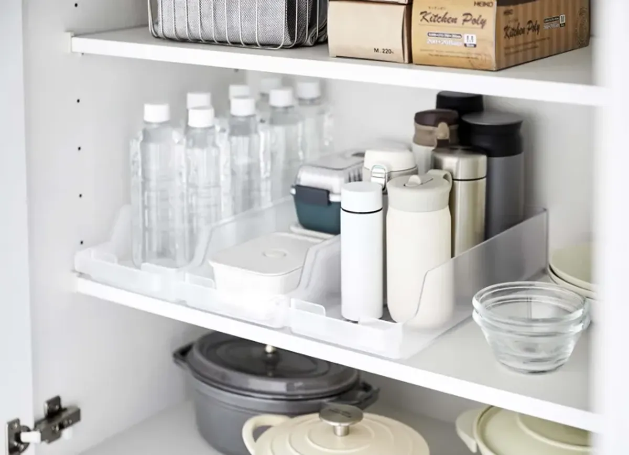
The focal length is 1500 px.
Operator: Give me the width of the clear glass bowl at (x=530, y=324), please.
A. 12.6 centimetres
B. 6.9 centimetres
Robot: A. 12.6 centimetres
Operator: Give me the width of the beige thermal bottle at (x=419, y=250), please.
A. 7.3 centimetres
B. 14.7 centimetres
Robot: A. 7.3 centimetres
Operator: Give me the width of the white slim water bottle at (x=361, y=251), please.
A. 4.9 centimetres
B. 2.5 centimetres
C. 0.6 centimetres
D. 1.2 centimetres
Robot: A. 4.9 centimetres
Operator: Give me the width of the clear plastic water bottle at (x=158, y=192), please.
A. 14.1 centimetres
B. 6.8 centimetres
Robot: B. 6.8 centimetres
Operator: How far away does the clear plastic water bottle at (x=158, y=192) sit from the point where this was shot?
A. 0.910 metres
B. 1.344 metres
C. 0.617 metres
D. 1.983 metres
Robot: D. 1.983 metres
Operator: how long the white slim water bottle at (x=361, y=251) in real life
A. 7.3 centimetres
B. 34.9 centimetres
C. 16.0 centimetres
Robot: C. 16.0 centimetres
